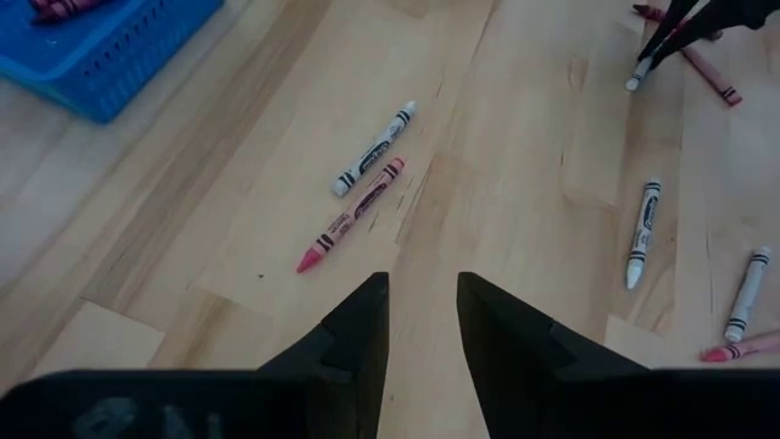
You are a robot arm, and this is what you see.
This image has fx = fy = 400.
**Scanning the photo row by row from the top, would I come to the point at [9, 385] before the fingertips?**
No

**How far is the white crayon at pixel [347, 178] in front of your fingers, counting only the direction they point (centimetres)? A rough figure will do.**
Approximately 13cm

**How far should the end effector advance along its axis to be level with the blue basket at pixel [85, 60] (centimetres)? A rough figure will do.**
Approximately 9cm

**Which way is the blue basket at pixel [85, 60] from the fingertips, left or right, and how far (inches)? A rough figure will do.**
6in left

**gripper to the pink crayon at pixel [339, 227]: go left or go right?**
Left

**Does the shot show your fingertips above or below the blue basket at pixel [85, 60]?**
Below

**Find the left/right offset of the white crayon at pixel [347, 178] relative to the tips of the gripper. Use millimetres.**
37mm left

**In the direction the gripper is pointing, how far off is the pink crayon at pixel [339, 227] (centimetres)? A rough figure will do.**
Approximately 12cm

